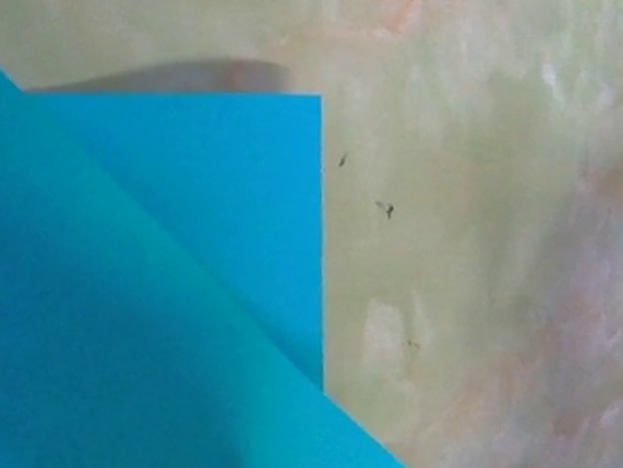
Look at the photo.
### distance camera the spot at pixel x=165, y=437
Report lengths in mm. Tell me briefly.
Depth: 81 mm.

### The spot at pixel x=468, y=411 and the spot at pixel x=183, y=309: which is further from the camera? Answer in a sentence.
The spot at pixel x=468, y=411 is the farther one.

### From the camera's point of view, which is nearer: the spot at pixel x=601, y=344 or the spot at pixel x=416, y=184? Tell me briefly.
Closer: the spot at pixel x=416, y=184

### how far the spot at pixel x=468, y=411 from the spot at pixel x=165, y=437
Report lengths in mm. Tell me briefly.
Somewhere around 104 mm.

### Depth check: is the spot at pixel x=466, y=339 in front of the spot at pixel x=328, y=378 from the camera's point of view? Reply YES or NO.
NO

